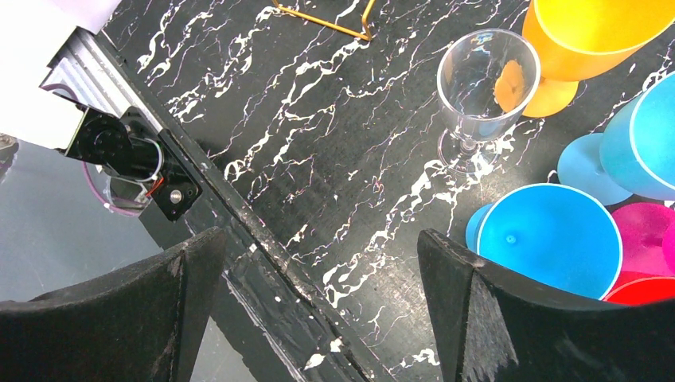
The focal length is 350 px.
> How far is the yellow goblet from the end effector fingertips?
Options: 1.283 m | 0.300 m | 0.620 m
0.300 m
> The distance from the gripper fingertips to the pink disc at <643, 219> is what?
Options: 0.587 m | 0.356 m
0.356 m
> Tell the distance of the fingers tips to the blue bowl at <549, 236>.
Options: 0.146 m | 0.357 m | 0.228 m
0.228 m
